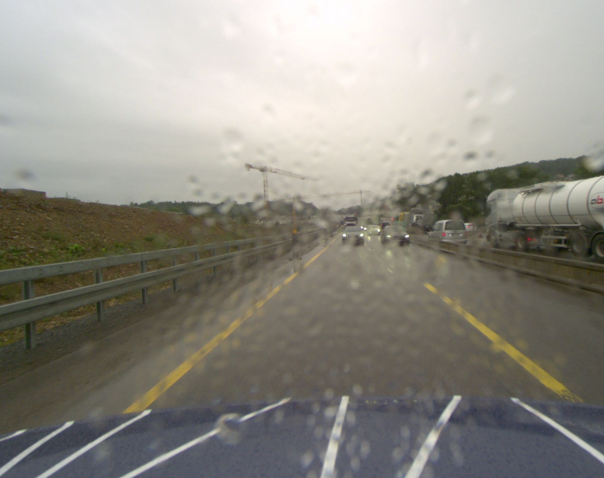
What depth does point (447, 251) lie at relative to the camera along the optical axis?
1674 cm

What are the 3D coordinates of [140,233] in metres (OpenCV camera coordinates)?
(-8.85, -0.31, 19.96)

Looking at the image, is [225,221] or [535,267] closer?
[535,267]

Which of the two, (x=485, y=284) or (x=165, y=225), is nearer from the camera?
(x=485, y=284)

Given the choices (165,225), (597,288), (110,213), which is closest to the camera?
(597,288)

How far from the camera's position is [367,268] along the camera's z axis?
1241cm

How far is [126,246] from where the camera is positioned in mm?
17446

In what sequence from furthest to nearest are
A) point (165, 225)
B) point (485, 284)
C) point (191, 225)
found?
point (191, 225) > point (165, 225) > point (485, 284)

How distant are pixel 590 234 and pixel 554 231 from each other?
476 cm

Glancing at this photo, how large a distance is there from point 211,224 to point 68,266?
62.6 feet

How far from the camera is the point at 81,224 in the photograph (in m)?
16.9

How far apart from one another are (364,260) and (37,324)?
485 inches

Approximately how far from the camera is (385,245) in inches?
947

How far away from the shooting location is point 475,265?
12111 millimetres

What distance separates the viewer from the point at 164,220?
24.5m

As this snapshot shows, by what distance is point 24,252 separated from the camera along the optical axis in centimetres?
1268

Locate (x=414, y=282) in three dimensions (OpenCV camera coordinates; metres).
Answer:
(3.30, 1.24, 9.19)

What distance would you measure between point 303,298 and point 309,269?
5230mm

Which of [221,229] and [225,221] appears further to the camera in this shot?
[225,221]

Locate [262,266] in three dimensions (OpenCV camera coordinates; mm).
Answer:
(-1605, 1231, 15112)

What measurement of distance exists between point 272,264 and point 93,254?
728 cm

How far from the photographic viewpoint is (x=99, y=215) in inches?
751

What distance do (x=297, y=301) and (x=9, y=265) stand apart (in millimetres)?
9575
